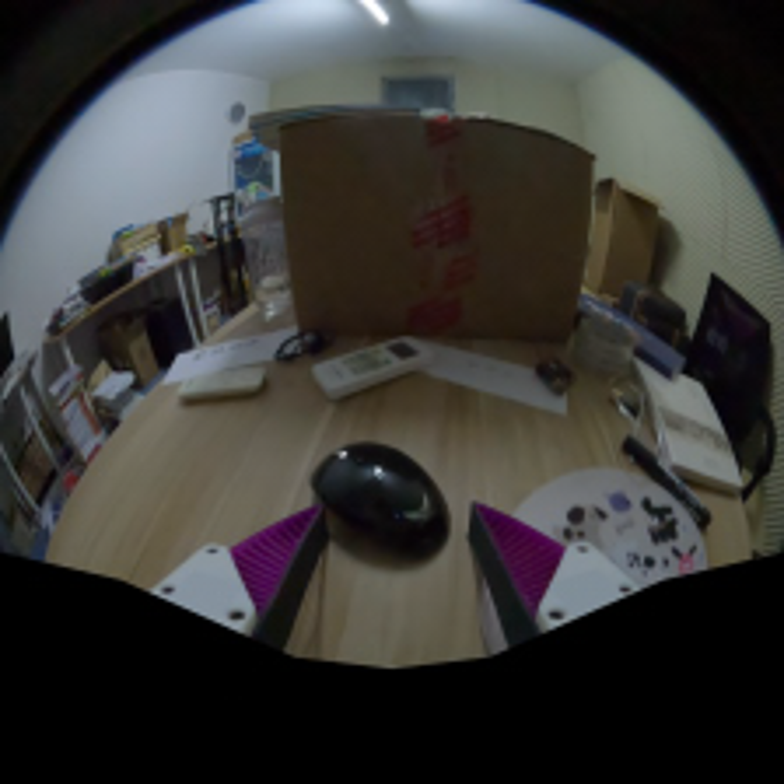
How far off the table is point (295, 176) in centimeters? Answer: Approximately 23.4 cm
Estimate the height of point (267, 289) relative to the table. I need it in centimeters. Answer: Approximately 5.0 cm
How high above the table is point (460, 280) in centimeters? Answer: Approximately 8.8 cm
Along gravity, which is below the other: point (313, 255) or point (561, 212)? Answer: Point (313, 255)
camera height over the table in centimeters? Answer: Approximately 19.1 cm
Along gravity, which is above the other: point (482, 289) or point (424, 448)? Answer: Point (482, 289)
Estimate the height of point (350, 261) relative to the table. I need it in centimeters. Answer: Approximately 11.1 cm
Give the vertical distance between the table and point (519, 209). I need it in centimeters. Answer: Approximately 19.1 cm
